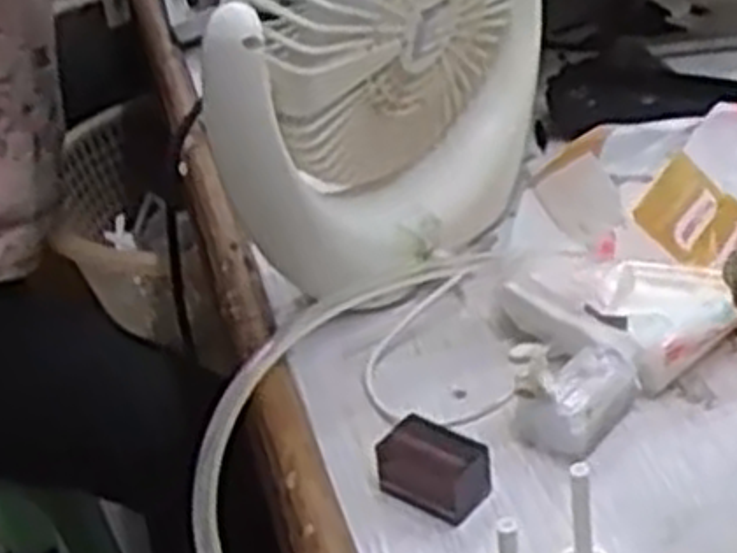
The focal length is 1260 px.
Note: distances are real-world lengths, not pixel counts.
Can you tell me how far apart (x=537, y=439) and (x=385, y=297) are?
11.8 cm

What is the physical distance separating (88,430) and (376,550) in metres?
0.541

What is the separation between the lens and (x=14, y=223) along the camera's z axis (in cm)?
93.7

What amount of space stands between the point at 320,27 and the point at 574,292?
15.5 centimetres

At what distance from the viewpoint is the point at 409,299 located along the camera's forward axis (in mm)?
587

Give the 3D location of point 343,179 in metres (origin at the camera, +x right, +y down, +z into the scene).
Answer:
(-0.012, -0.045, 0.586)

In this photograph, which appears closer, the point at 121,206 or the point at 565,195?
the point at 565,195

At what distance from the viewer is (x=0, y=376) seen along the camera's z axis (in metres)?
0.953

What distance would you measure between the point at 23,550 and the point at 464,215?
3.336 feet

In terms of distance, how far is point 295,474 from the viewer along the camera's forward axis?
49.9cm

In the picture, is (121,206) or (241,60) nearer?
(241,60)

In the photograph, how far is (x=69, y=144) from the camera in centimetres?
114.0

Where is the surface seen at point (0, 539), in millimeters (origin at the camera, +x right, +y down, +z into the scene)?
(-411, 294, 1462)

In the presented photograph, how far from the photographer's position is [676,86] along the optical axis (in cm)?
70.7

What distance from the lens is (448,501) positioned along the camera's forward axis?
1.546ft

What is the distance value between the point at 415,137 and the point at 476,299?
0.083 meters

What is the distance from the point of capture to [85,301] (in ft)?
3.359

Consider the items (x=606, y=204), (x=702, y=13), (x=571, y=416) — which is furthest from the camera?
(x=702, y=13)

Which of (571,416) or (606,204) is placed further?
(606,204)

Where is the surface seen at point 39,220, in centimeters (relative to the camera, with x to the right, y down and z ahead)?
(-25.0, -4.3, 97.5)

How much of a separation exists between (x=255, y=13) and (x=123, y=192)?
724 millimetres

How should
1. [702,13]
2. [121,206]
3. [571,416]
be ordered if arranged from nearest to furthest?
1. [571,416]
2. [702,13]
3. [121,206]

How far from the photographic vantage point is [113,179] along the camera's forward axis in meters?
1.187
